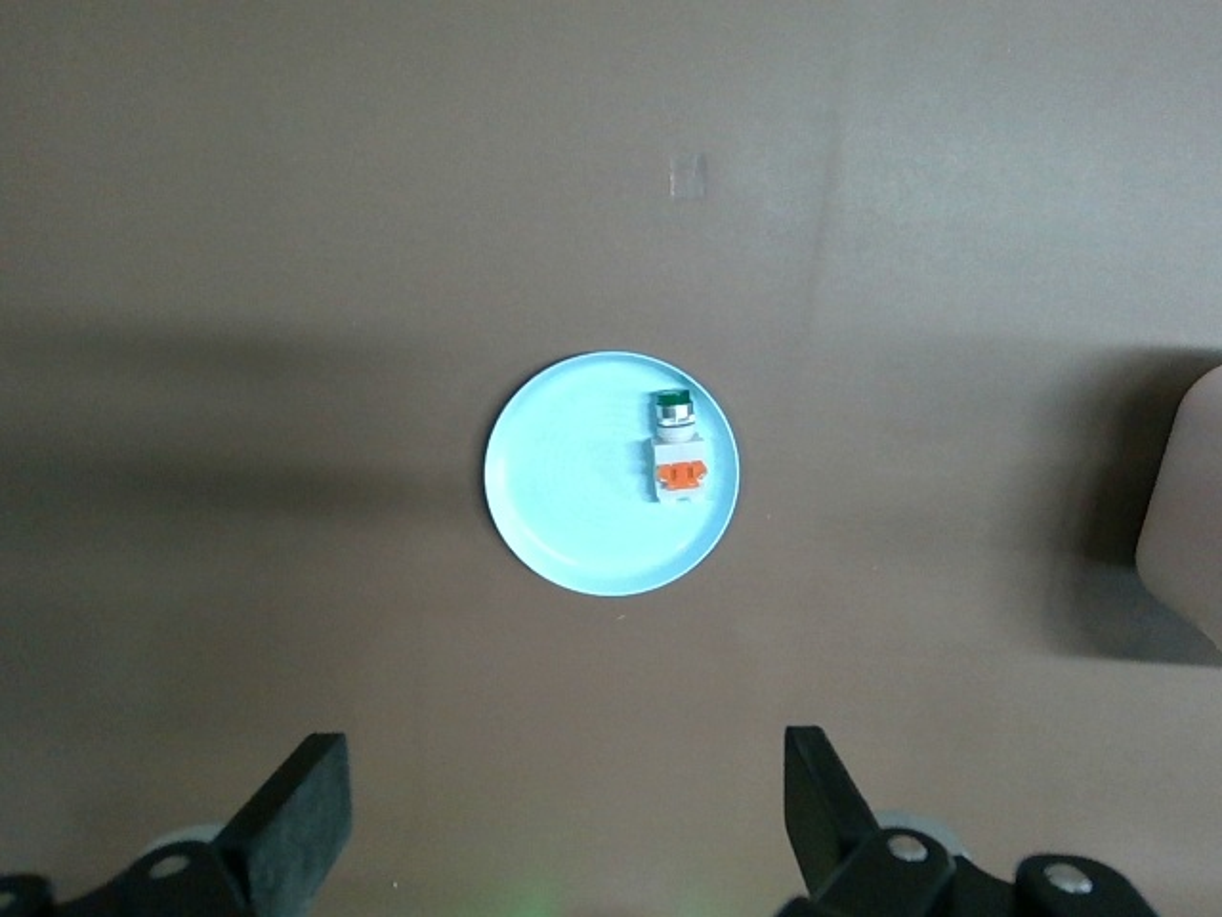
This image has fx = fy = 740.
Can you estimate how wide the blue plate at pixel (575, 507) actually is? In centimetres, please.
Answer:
18.3cm.
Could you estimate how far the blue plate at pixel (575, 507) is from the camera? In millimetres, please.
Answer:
554mm.
